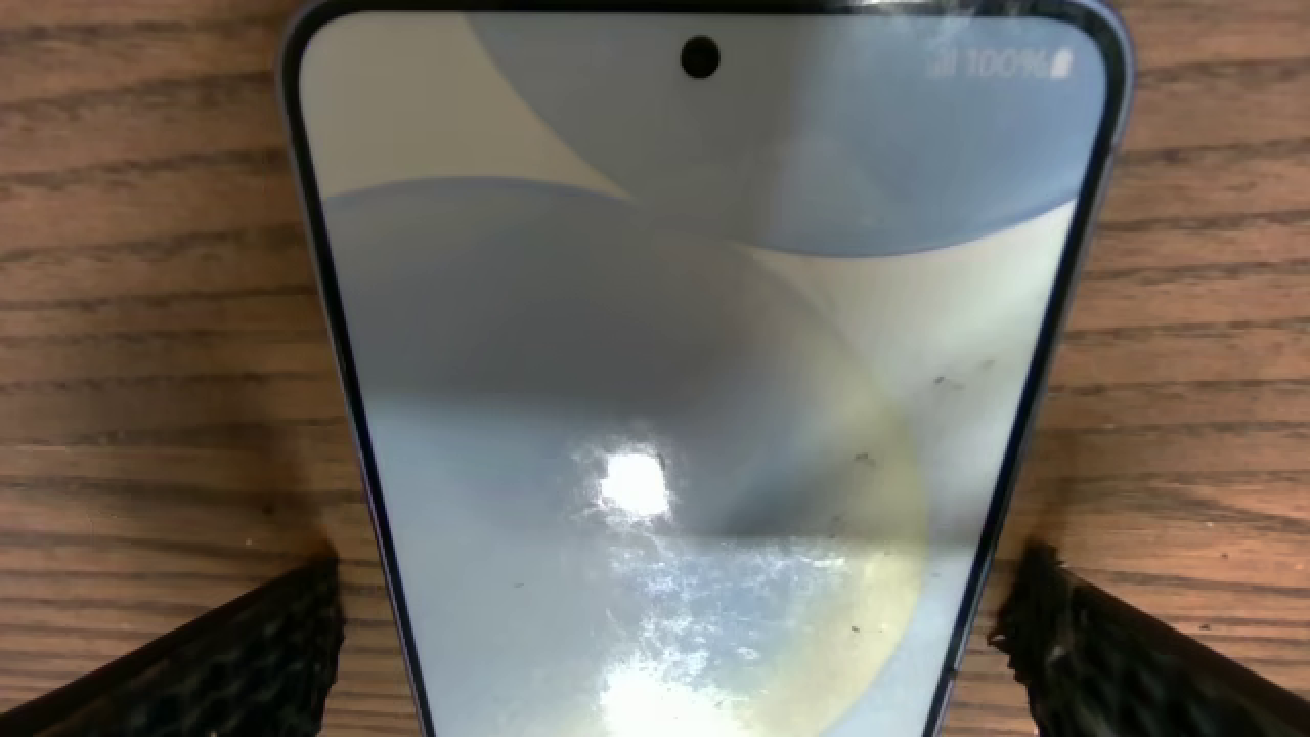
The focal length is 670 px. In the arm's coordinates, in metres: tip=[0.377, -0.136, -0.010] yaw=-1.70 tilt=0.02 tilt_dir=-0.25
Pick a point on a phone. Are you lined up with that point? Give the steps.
Phone: pixel (703, 224)
Where the gripper would land: (650, 605)
Gap right in the picture ≈ 0.005 m
Gap up in the picture ≈ 0.055 m
Picture right, in the arm's axes = (cos(yaw), sin(yaw)) = (cos(-1.70), sin(-1.70)) = (-0.129, -0.992)
Picture up, in the arm's axes = (-sin(yaw), cos(yaw)) = (0.992, -0.129)
Move = gap right × picture right + gap up × picture up = 0.005 × (-0.129, -0.992) + 0.055 × (0.992, -0.129) = (0.054, -0.012) m
Goal = tip + move = (0.377, -0.136) + (0.054, -0.012) = (0.431, -0.148) m
Distance to move = √(0.054² + (-0.012)²) = 0.055 m
Lined up (within 0.02 m)? 0.055 ≥ 0.02, so no
